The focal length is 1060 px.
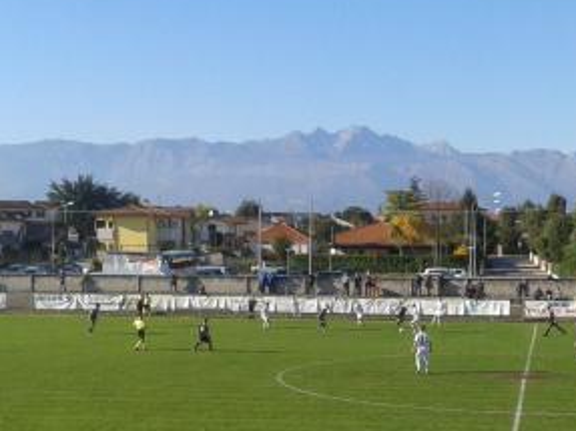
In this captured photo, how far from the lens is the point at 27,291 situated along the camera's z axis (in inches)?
2706

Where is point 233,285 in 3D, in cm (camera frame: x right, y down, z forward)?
(-347, 457, 6903)

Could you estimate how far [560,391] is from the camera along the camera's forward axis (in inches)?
1143

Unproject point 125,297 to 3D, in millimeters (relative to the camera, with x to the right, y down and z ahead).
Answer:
(-9573, 4930, 64011)

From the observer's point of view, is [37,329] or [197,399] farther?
[37,329]

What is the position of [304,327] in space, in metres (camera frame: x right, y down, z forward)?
(0.81, 5.66, 53.28)

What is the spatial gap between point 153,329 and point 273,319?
8.44 metres

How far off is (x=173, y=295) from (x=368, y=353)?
25950mm

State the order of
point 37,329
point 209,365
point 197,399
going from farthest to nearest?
point 37,329 → point 209,365 → point 197,399

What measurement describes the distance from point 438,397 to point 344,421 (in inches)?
180

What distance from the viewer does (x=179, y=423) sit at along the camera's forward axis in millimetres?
24499

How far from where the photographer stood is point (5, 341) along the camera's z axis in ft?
151

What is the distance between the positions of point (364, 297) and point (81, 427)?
3881 centimetres

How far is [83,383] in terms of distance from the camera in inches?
1259

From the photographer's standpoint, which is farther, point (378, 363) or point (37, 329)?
point (37, 329)

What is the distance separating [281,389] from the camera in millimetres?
29844

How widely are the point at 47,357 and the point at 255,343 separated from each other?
9.10m

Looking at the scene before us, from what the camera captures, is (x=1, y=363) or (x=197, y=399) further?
(x=1, y=363)

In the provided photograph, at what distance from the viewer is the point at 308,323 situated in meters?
56.0

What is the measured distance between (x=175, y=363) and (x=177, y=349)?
5328 millimetres

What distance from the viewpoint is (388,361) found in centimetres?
3718

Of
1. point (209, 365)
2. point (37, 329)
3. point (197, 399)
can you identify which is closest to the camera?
point (197, 399)

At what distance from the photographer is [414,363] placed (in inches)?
1434
